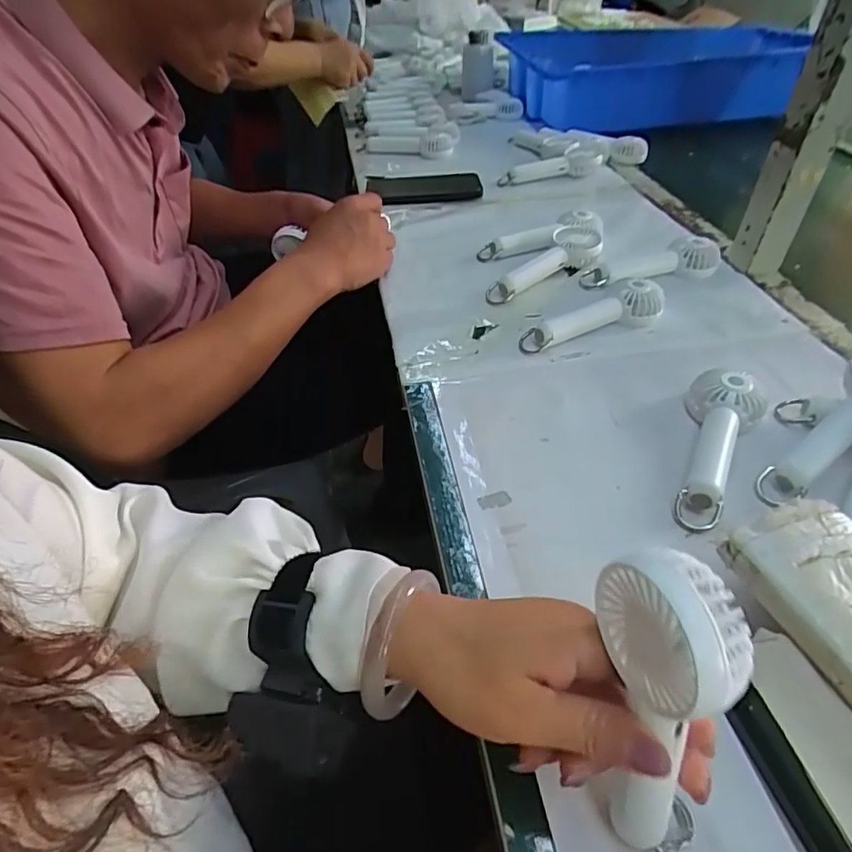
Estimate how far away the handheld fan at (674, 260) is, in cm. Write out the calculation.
Endpoints: (579, 277), (720, 262)
Physical span ~ 15.9 cm
Apparent span = sqrt((720 - 579)**2 + (277 - 262)**2) = 142 px
Focal length ~ 560 px
Distance = focal length * physical span / apparent span = 560 * 15.9 / 142 = 62.7 cm
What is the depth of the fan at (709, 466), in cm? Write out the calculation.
Endpoints: (744, 371), (678, 525)
Physical span ~ 12.7 cm
Apparent span = sqrt((744 - 678)**2 + (525 - 371)**2) = 168 px
Distance = focal length * physical span / apparent span = 560 * 12.7 / 168 = 42.3 cm
